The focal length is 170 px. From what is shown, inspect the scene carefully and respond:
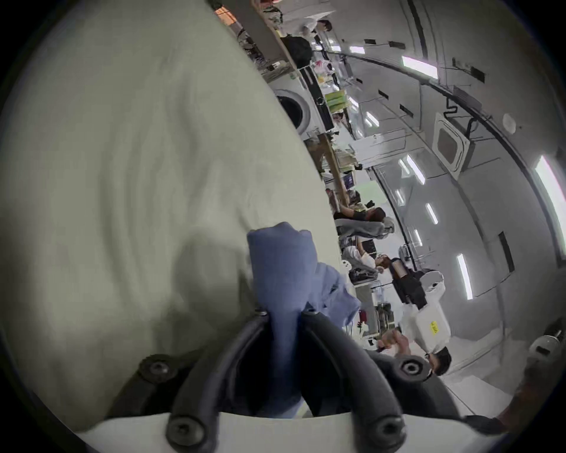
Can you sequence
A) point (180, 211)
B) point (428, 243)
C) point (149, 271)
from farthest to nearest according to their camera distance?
point (428, 243)
point (180, 211)
point (149, 271)

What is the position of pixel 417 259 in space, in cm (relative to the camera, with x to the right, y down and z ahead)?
(520.8, 126.5, 510.1)

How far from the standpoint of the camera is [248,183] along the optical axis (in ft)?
0.60

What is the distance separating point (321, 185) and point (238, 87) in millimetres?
963

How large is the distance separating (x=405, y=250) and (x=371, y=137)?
15.893ft

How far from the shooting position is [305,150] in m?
0.98

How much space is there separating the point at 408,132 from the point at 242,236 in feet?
25.95

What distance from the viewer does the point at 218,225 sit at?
123 mm

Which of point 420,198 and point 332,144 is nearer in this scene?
point 332,144

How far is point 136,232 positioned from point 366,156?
294.81 inches

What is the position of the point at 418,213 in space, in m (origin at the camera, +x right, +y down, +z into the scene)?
(5.235, -0.543, 5.108)

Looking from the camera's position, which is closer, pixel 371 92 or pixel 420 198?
pixel 420 198

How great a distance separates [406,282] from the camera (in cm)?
27.5

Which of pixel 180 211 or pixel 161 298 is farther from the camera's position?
pixel 180 211

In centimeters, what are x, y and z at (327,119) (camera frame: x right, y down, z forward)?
(35.2, -86.1, 113.5)

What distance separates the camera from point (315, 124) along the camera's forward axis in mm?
1178

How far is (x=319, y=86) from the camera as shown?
90.1 cm

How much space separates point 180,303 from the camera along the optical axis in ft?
0.25

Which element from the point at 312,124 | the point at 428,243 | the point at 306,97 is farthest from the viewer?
the point at 428,243

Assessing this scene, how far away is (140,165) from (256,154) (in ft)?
0.58

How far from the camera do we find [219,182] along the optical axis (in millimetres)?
136

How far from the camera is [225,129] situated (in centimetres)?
16.2

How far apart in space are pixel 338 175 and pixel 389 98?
7993mm
